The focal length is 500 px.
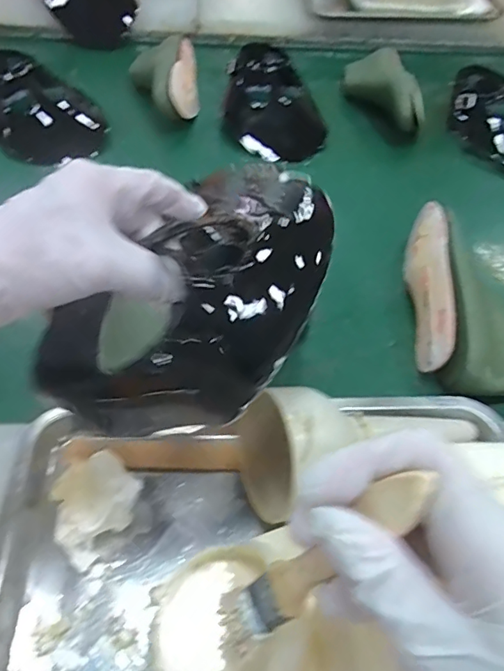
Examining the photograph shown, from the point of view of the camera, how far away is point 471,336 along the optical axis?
48.7 centimetres

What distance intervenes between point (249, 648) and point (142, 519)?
0.165 metres

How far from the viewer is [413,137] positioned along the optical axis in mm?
798

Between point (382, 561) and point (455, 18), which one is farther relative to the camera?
point (455, 18)

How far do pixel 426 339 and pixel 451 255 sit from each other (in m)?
0.094

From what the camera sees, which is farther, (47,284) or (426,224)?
(426,224)

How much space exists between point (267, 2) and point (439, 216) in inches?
27.67

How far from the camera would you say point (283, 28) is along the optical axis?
986 mm

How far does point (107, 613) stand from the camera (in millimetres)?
334

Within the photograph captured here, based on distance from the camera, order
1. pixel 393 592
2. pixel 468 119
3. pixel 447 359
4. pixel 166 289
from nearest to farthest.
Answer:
1. pixel 393 592
2. pixel 166 289
3. pixel 447 359
4. pixel 468 119

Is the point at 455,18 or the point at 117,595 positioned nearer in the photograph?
the point at 117,595

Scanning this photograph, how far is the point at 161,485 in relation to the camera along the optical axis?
1.275 ft

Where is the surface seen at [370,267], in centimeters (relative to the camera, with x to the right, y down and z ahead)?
(15.1, -8.7, 64.5)

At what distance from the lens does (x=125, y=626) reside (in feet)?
1.077

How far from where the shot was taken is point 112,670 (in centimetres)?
31.3

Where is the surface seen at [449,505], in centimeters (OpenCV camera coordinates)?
(5.9, 5.1, 15.1)

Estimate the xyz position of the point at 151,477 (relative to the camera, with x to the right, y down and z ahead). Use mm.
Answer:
(-78, 110, 391)

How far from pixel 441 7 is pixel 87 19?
67.3 cm

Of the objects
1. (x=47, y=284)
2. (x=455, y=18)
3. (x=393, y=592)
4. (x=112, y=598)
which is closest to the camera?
(x=393, y=592)

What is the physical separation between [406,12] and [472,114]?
1.013 feet

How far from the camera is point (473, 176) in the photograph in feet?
2.465

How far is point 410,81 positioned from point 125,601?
799mm

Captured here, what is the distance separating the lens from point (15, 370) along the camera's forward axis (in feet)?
1.643
